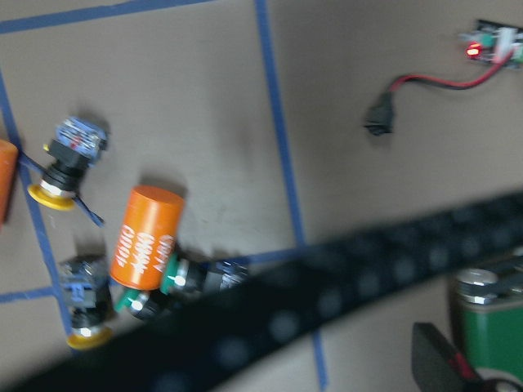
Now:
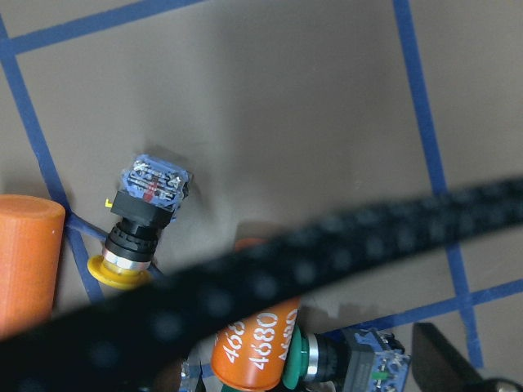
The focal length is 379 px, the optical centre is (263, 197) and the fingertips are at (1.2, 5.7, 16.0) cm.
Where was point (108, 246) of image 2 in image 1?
[43, 177]
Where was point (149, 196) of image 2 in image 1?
[74, 145]
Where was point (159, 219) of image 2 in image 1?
[80, 162]
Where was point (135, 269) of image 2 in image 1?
[63, 196]
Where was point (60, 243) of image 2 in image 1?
[12, 173]
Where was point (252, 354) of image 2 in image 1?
[134, 262]
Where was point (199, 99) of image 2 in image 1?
[118, 83]
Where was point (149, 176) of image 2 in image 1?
[74, 131]
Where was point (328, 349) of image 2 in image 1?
[195, 269]
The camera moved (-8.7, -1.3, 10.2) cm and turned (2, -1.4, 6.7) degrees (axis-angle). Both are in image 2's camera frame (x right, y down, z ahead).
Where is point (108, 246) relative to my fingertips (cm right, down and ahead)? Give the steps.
Same point in image 1: (43, 177)
Lens distortion: small
Without the rotation = (43, 177) rotated by (-2, 1.4, -6.7) degrees = (55, 215)
Shift in x = 55 - 108 = -53 px
Pixels from centre = 55 - 263 = -208 px
Depth = (focal length * move right - pixels from centre * move ahead) / shift = (379 * (-8.7) - (-208) * 10.2) / (-53) = (-3297.3 - (-2121.6)) / (-53) = -1175.7 / (-53) = 22.2 cm
Right of the camera = (x - centre x) * depth / focal length = (108 - 263) * 22.2 / 379 = -9.1 cm
Down from the camera = (y - centre y) * depth / focal length = (246 - 197) * 22.2 / 379 = 2.9 cm
Offset = (right, down, depth) - fingertips = (-9.1, 2.9, 22.2) - (1.2, 5.7, 16.0) = (-10.3, -2.8, 6.2) cm
Is that point where the fingertips would close? no
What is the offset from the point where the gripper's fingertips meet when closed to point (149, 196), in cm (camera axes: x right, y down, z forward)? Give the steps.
Same point in image 1: (74, 145)
Lens distortion: small
Without the rotation = (74, 145) rotated by (-2, 1.4, -6.7) degrees = (82, 180)
Shift in x = 82 - 149 = -67 px
Pixels from centre = 82 - 263 = -181 px
Depth = (focal length * move right - pixels from centre * move ahead) / shift = (379 * (-8.7) - (-181) * 10.2) / (-67) = (-3297.3 - (-1846.2)) / (-67) = -1451.1 / (-67) = 21.7 cm
Right of the camera = (x - centre x) * depth / focal length = (149 - 263) * 21.7 / 379 = -6.5 cm
Down from the camera = (y - centre y) * depth / focal length = (196 - 197) * 21.7 / 379 = -0.1 cm
Offset = (right, down, depth) - fingertips = (-6.5, -0.1, 21.7) - (1.2, 5.7, 16.0) = (-7.7, -5.8, 5.7) cm
Is that point where the fingertips would close? no
